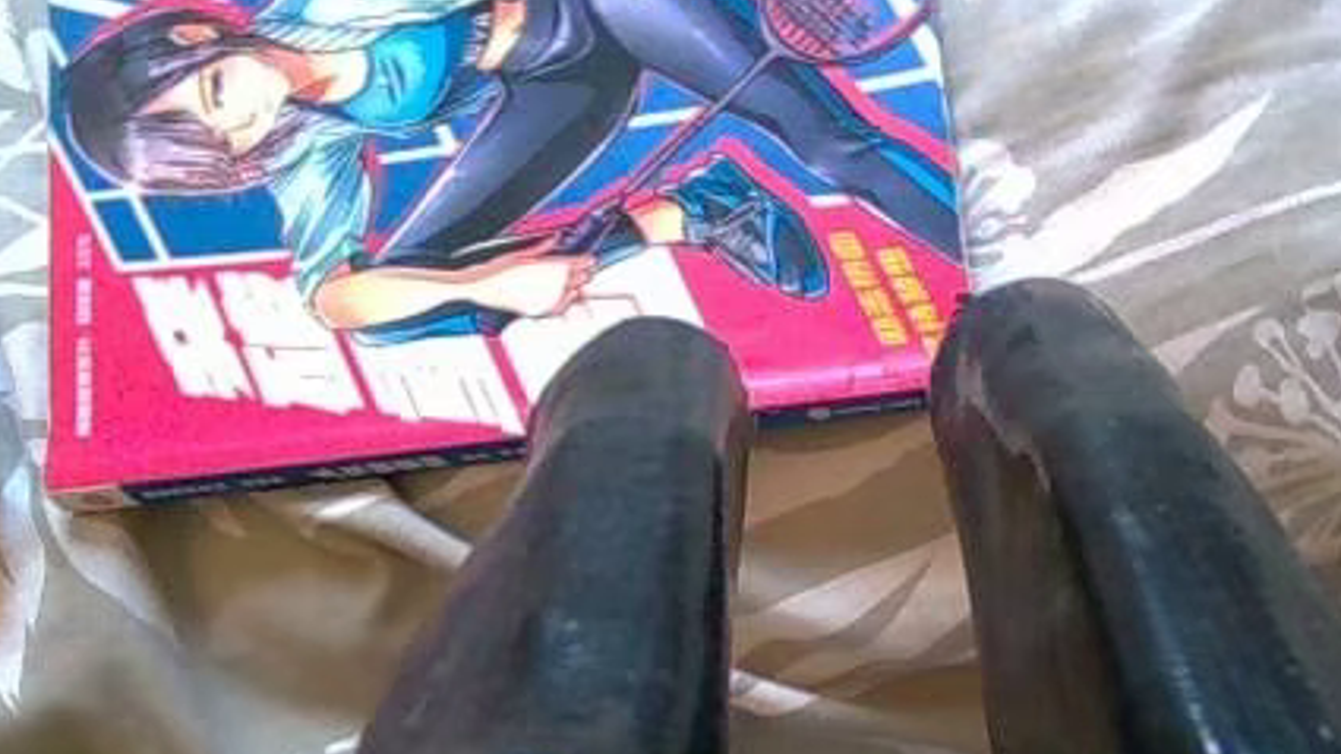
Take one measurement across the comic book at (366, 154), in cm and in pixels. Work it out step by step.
Actual span ≈ 19.4 cm
Edges: (52, 195), (938, 80)
Span in pixels = sqrt((938 - 52)^2 + (195 - 80)^2) = 893 px
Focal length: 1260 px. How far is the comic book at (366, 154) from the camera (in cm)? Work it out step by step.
Depth = focal length * actual span / span in pixels = 1260 * 19.4 / 893 = 27.4 cm
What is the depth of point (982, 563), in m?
0.084
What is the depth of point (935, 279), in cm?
26.0
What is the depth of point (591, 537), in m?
0.064
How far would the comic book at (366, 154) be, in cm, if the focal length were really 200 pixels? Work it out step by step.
Depth = focal length * actual span / span in pixels = 200 * 19.4 / 893 = 4.3 cm
